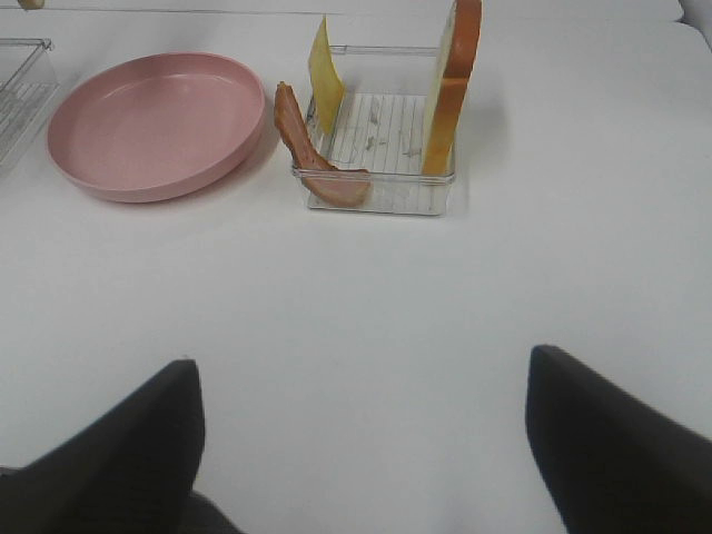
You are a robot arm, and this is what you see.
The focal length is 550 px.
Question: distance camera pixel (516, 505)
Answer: Pixel (516, 505) sits about 32.4 centimetres away.

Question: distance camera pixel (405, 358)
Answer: Pixel (405, 358) sits about 38.7 centimetres away.

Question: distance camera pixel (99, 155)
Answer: Pixel (99, 155) sits about 53.1 centimetres away.

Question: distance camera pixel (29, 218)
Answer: Pixel (29, 218) sits about 48.9 centimetres away.

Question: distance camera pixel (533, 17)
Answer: Pixel (533, 17) sits about 67.4 centimetres away.

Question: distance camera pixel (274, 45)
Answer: Pixel (274, 45) sits about 65.7 centimetres away.

